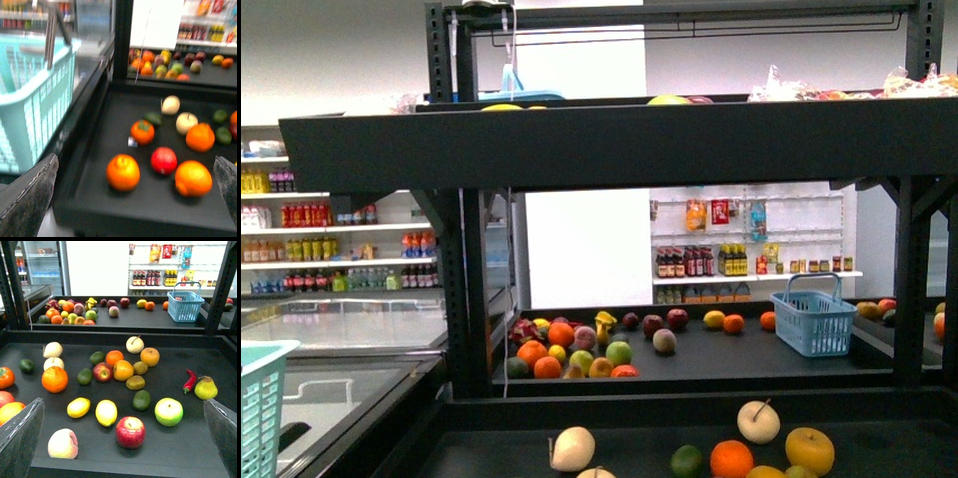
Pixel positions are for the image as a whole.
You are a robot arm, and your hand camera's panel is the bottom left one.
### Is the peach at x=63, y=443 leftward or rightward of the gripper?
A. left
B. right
A.

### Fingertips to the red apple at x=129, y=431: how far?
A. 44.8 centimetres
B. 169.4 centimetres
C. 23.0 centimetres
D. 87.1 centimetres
A.

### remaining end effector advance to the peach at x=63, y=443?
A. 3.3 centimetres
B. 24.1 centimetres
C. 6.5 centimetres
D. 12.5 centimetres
B.

